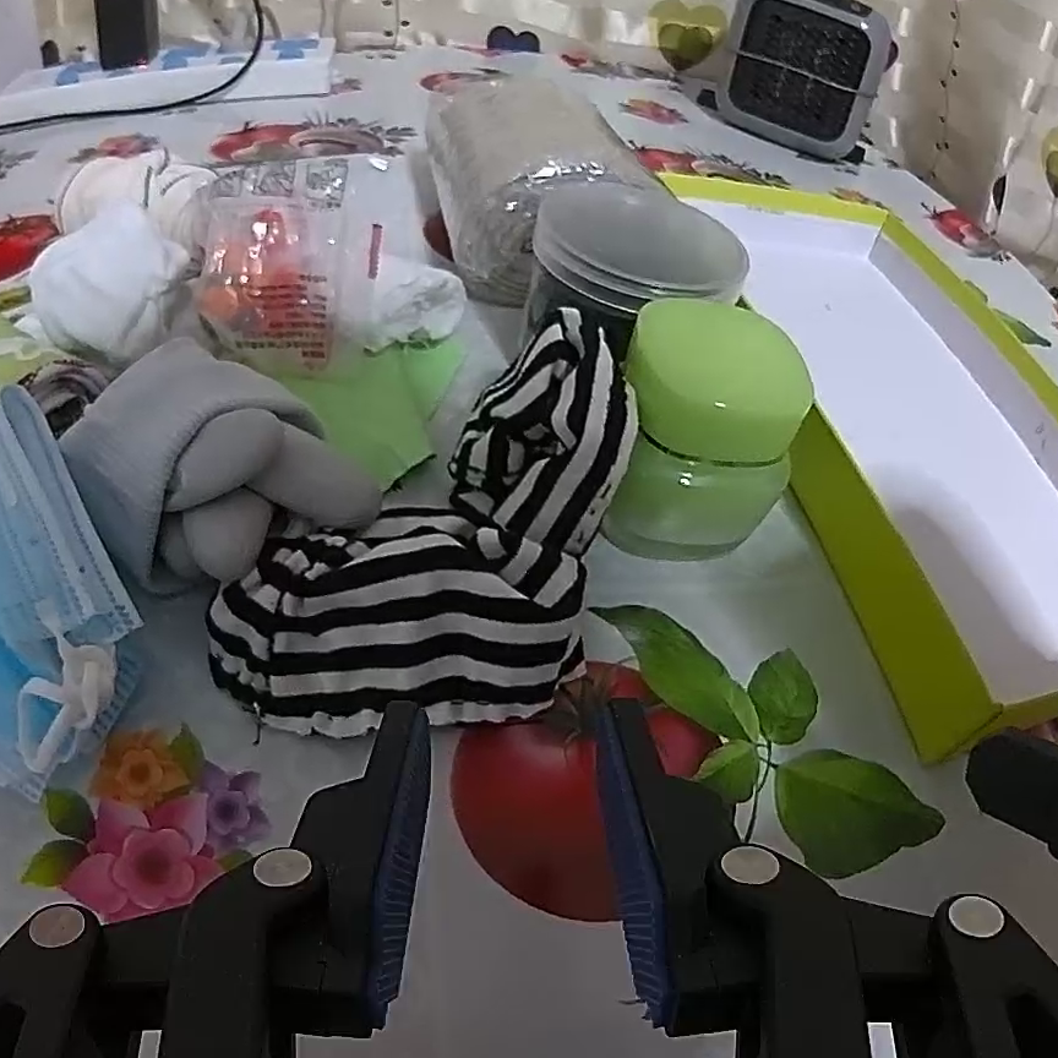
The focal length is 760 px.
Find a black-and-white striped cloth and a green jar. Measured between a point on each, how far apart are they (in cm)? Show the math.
Black-and-white striped cloth: pixel (457, 611), depth: about 16.3 cm
Green jar: pixel (723, 383), depth: about 17.8 cm
Offset across the image: about 8.3 cm
Depth offset = 17.8 - 16.3 = 1.5 cm
Distance = sqrt(offset across the image^2 + depth offset^2) = sqrt(8.3^2 + 1.5^2) = 8.4 cm
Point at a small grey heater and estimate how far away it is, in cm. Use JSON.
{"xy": [797, 69], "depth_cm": 44.9}
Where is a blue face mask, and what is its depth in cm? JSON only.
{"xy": [7, 627], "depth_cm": 12.8}
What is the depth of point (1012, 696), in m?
0.196
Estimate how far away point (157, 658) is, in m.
0.175
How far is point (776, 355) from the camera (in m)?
0.189
